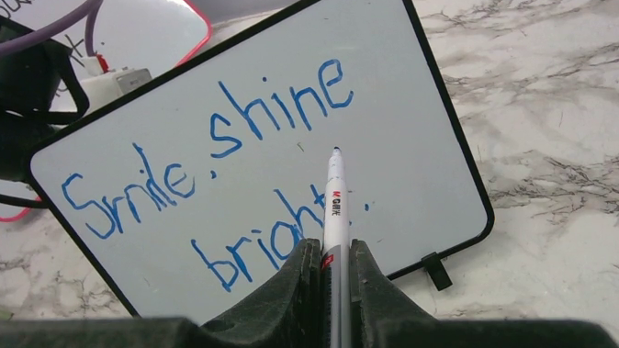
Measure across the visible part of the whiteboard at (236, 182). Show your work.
Real span ≈ 29.6 cm
Endpoints: (81, 247), (448, 95)
Span in pixels = sqrt((448 - 81)^2 + (247 - 95)^2) = 397 px
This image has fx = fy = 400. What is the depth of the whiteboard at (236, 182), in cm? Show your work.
Depth = focal length * real span / span in pixels = 400 * 29.6 / 397 = 29.8 cm
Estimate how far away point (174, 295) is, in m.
0.319
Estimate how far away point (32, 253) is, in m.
0.529
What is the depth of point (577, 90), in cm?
39.2
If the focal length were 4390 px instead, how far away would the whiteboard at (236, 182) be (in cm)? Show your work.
Depth = focal length * real span / span in pixels = 4390 * 29.6 / 397 = 327.3 cm
